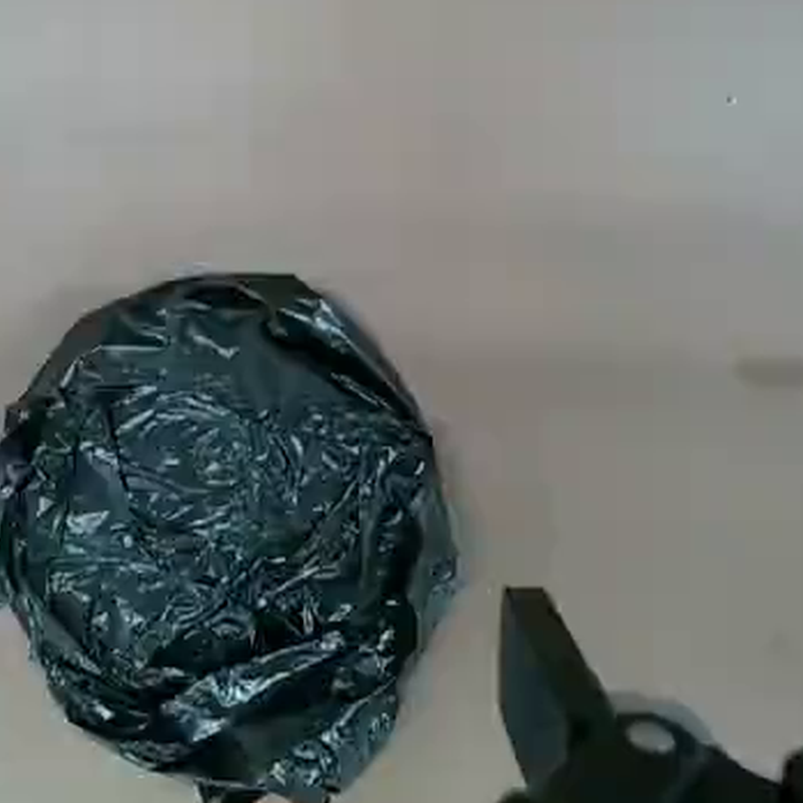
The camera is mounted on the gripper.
Please check if the black bag's width goes beyond 0.23 m.
Answer: yep
